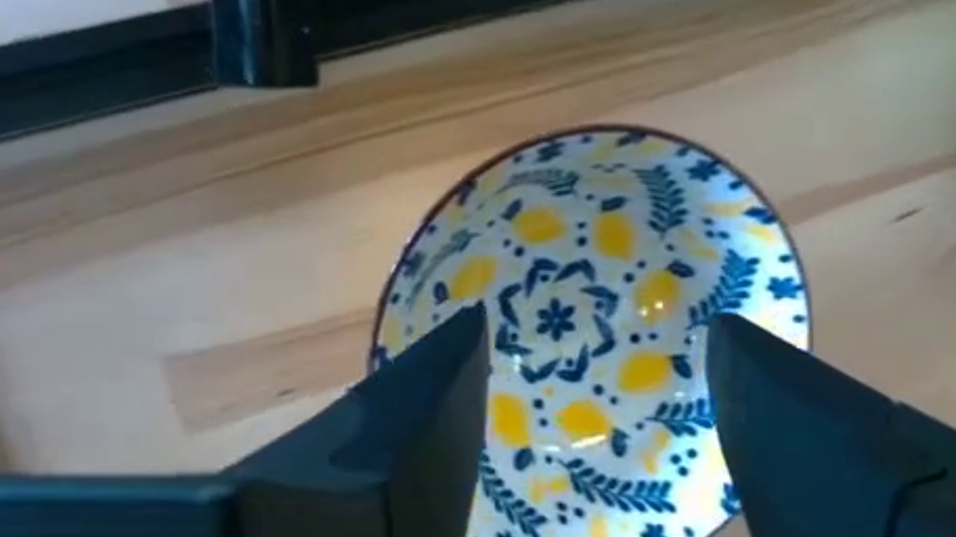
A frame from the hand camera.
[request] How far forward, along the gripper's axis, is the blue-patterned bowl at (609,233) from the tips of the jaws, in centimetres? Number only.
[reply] 10.4
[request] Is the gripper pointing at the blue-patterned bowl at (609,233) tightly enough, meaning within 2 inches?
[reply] yes
